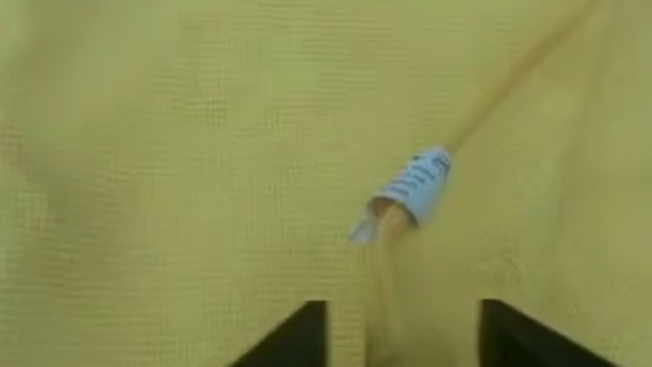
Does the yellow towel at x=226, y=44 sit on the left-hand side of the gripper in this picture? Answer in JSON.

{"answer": true}

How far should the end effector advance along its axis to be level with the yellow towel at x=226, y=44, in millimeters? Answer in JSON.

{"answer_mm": 65}

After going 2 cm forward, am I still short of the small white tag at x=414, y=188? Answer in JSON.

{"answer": true}

